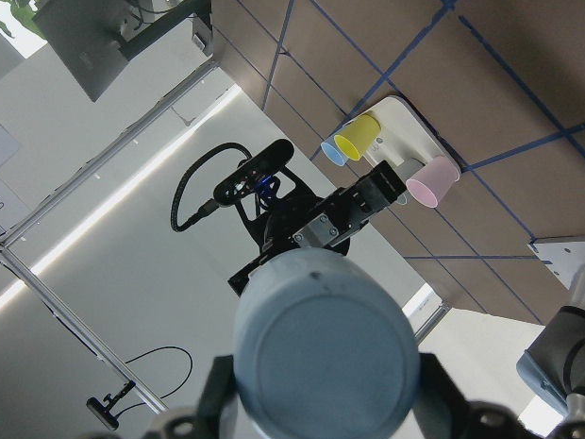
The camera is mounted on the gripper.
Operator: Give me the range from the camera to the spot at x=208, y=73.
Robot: 1495 millimetres
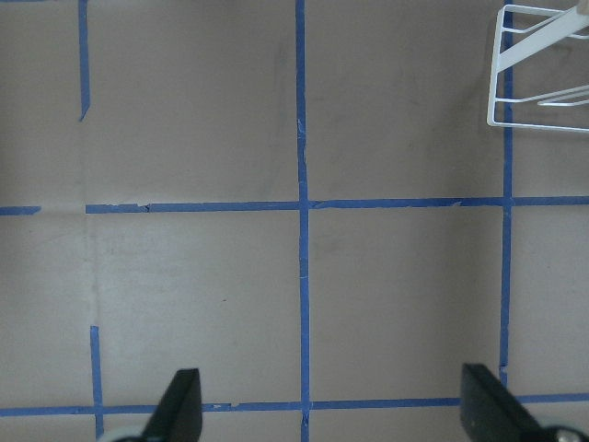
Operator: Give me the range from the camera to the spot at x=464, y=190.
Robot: 494 millimetres
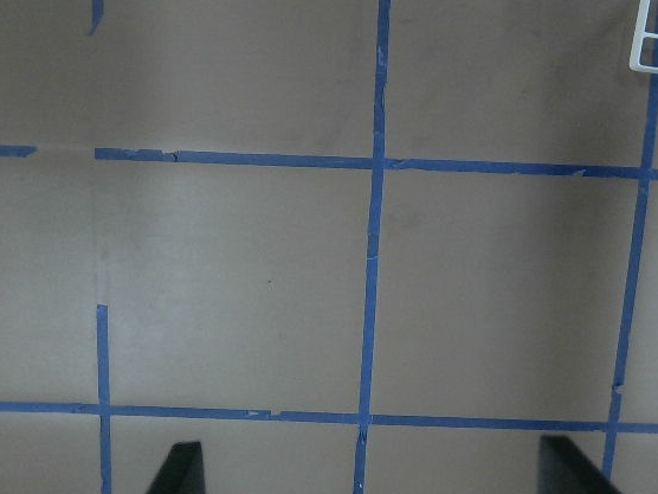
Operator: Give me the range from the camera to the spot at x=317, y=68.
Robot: 473 millimetres
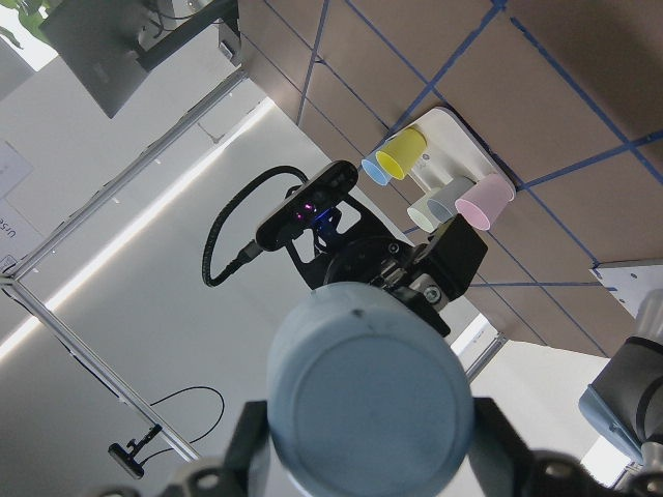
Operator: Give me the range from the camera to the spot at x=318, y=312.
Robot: 143 millimetres
